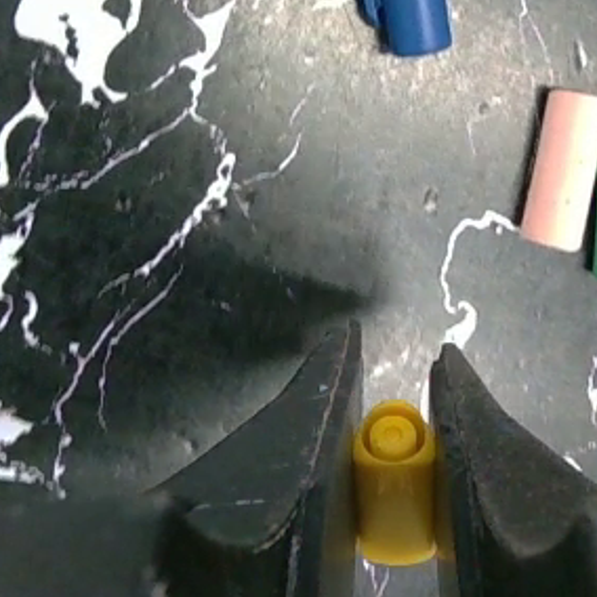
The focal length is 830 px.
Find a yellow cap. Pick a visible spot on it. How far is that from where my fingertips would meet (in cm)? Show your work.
Where the fingertips would meet: pixel (397, 358), depth: about 14.9 cm
Yellow cap: pixel (396, 442), depth: about 12.3 cm
Forward = object depth - fingertip depth = 12.3 - 14.9 = -2.6 cm
Right of the fingertips: about 0.0 cm
Down from the fingertips: about 0.9 cm
Straight-line distance = sqrt(forward^2 + right^2 + down^2) = sqrt((-2.6)^2 + 0.0^2 + 0.9^2) = 2.8 cm
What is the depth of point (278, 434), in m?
0.097
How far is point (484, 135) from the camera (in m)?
0.162
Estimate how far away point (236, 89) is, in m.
0.146
